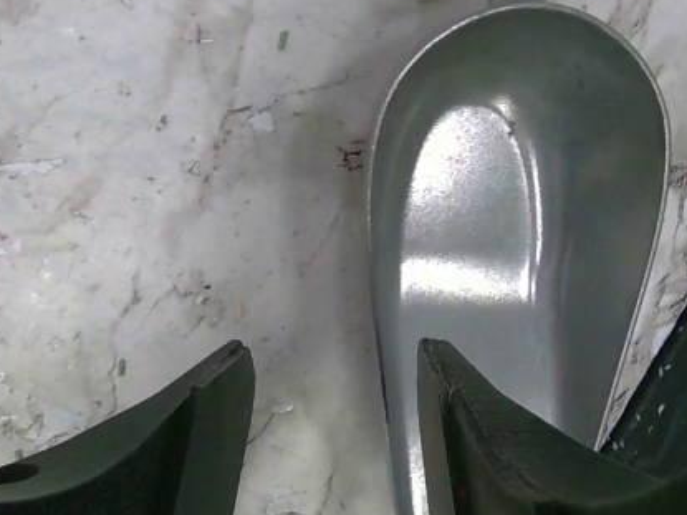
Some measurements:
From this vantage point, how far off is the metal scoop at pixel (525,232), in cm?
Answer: 19.8 cm
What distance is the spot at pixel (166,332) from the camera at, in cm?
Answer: 18.3 cm
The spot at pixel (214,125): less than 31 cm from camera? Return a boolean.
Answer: true
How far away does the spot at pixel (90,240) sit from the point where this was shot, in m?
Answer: 0.176 m
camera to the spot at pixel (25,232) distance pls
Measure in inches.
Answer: 6.8 in
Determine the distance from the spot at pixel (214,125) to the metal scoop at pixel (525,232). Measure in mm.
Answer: 97 mm
